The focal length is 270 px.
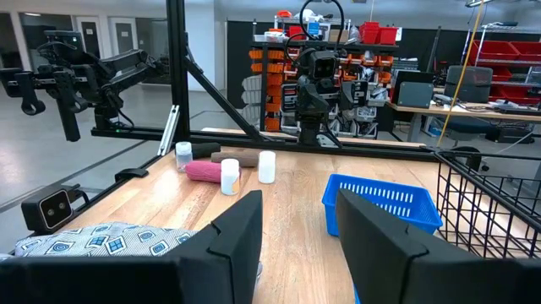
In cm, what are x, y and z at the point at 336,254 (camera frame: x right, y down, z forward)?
(8.5, 13.6, 36.7)

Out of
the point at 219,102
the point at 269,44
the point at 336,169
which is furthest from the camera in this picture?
the point at 269,44

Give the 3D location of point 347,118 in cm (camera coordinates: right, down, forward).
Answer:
(63.3, -30.3, 235.6)

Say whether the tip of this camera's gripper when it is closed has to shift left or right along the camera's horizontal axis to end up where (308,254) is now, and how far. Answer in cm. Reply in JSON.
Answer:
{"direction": "right", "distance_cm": 3.5}

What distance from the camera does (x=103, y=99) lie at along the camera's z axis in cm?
78.4

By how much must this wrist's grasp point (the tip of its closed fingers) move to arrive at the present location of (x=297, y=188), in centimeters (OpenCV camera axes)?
(3.8, 5.2, 43.7)

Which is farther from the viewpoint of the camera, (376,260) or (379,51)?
(379,51)

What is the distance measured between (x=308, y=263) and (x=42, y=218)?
0.36 metres

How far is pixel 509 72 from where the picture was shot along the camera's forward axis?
329.0cm

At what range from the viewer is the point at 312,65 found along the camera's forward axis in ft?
1.88

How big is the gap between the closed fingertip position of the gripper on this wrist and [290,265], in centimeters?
26.6

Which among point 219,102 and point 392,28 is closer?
point 219,102

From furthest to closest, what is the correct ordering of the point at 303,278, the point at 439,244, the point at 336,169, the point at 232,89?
the point at 232,89 > the point at 336,169 > the point at 303,278 > the point at 439,244

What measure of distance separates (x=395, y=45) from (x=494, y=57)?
7.408 feet

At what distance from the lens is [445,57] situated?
11.893ft

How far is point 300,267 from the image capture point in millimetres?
342

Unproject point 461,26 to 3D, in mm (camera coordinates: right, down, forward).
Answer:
(2577, -1752, 3715)

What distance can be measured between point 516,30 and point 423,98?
2.58 m

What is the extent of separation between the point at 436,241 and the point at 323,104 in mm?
488

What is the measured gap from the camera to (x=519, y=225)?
17.86 inches

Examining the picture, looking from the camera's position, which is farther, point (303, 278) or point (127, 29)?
point (127, 29)

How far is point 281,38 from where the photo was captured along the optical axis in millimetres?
2356

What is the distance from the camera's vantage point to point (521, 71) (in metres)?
3.26

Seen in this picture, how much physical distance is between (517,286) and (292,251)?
1.163 ft

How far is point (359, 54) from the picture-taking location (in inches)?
85.05

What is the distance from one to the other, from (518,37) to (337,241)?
15.166 feet

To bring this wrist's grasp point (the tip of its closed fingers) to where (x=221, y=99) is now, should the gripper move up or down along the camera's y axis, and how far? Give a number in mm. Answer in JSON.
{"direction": "up", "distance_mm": 170}
